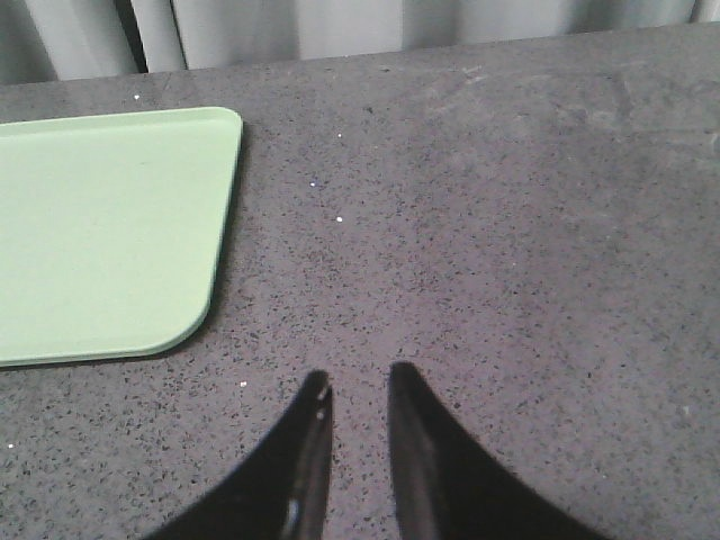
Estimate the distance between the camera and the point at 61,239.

The depth is 15.7 in.

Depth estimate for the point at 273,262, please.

14.7 in from the camera.

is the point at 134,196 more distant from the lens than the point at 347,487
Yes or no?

yes

